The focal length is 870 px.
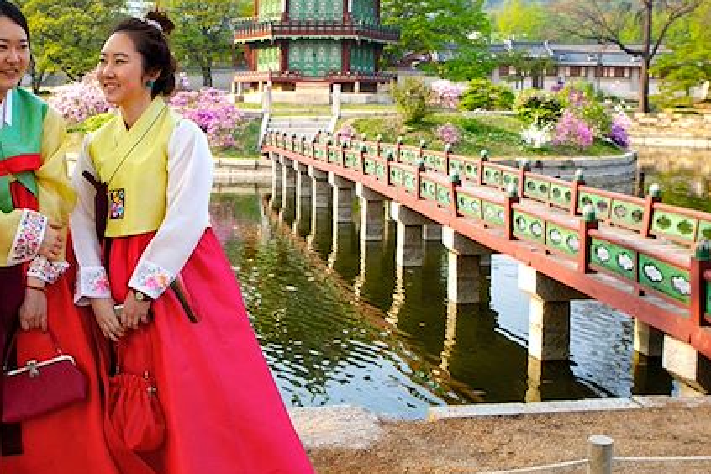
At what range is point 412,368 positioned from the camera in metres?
10.5

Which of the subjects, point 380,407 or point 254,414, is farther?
point 380,407

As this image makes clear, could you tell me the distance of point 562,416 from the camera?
489 centimetres

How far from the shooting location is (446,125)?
28836mm

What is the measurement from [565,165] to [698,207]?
5772 millimetres

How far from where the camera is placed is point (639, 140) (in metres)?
44.1

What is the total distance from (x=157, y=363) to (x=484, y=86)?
1251 inches

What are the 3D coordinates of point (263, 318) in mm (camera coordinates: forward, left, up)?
(12528, 1349, -1180)

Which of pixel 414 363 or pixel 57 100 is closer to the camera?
pixel 414 363

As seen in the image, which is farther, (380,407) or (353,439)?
(380,407)

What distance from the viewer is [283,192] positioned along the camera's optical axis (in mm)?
26585

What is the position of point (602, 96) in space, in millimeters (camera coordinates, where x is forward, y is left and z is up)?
(43767, -12086, 6919)

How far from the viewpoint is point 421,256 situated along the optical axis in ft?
53.3

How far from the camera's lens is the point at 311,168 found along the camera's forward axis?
22.9 m

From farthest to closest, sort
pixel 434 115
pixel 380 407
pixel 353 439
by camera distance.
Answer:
pixel 434 115
pixel 380 407
pixel 353 439

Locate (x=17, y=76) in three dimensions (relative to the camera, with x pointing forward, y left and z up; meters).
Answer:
(2.76, 1.10, 0.53)

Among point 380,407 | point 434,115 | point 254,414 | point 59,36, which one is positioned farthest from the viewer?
point 59,36

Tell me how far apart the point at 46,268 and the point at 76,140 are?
28.9m

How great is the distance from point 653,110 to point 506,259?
33.2m

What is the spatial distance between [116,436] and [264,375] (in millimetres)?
506

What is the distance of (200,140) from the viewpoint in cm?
290

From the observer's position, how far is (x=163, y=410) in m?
2.71

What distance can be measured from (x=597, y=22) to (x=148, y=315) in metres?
43.8
